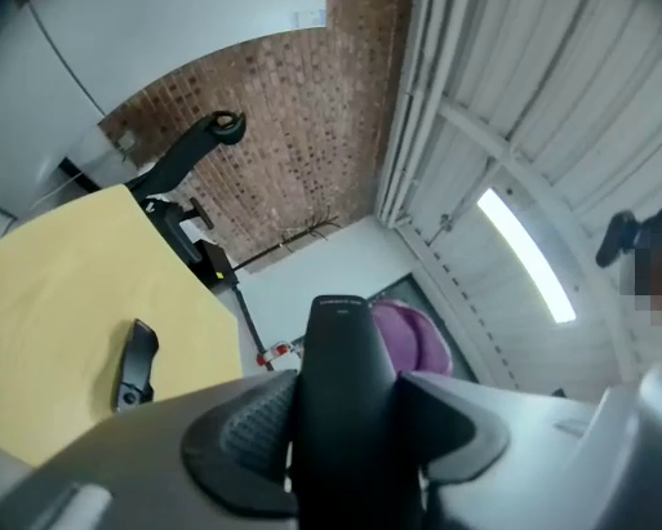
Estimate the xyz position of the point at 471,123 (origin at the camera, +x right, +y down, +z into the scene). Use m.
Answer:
(1.047, -1.118, 1.107)

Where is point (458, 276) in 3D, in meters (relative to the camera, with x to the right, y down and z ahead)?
(1.715, 0.137, 2.312)

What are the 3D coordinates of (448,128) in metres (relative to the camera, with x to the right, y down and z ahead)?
(1.084, -1.329, 1.474)

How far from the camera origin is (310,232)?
239.8 centimetres

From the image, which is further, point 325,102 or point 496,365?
point 496,365

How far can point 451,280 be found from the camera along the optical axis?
2.45 m

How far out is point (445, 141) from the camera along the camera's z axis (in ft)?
5.20

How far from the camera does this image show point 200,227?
1.68 meters

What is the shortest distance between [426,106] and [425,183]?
1037 mm

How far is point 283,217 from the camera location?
2.17m

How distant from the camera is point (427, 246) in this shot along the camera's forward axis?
2665 mm

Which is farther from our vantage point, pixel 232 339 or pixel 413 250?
pixel 413 250

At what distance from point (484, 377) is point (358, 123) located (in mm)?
3506

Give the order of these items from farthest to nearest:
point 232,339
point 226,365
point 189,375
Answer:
point 232,339
point 226,365
point 189,375

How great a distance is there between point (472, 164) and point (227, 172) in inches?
82.89

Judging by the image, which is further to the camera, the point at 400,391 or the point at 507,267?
the point at 507,267

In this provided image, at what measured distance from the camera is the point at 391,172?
83.46 inches

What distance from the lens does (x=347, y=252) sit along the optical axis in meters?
2.90

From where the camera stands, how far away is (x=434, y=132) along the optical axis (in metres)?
1.60

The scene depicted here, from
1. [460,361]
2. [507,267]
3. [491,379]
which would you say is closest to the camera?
[507,267]

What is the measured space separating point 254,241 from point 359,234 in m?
1.54

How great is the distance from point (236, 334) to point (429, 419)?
72.3 cm

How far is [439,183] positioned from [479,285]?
4.346ft
